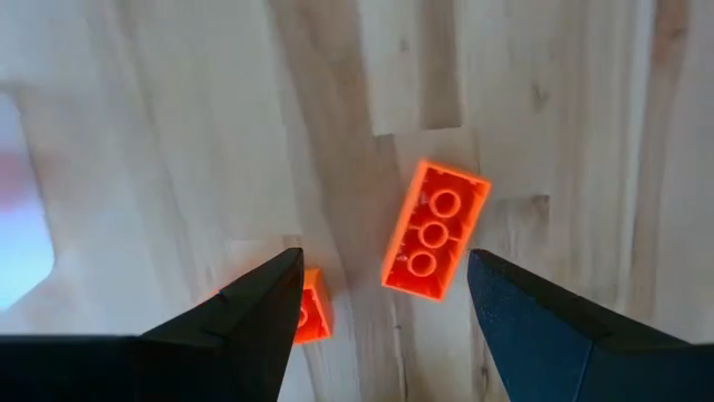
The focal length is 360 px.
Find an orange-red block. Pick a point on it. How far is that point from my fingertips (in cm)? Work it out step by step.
Where the fingertips would meet: at (392, 267), depth: about 11.0 cm
Orange-red block: at (447, 194), depth: about 17.0 cm
Forward = object depth - fingertip depth = 17.0 - 11.0 = 6.0 cm
Right of the fingertips: about 3.2 cm
Down from the fingertips: about -2.4 cm
Distance = sqrt(forward^2 + right^2 + down^2) = sqrt(6.0^2 + 3.2^2 + (-2.4)^2) = 7.2 cm
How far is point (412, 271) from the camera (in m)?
0.177
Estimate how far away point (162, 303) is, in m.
0.210
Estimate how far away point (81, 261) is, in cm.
20.4
